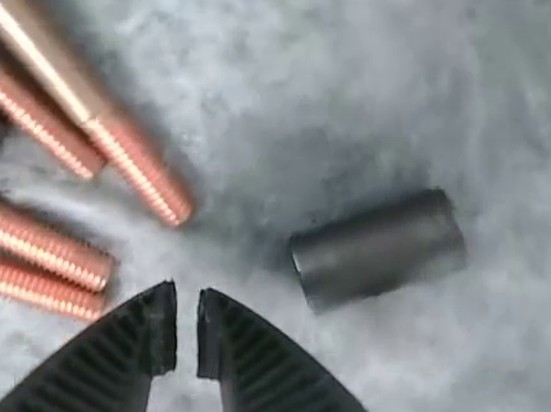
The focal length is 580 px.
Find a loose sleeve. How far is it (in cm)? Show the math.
Pixel: (376, 246)
Edges: (297, 273), (456, 223)
Apparent size = √((456 - 297)² + (273 - 223)²) = 167 px
Real size ≈ 3.5 cm
Distance from the camera = focal length × real size / apparent size = 580 × 3.5 / 167 = 12.2 cm
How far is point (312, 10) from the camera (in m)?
0.116
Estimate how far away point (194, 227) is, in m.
0.135
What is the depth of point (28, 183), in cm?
13.2
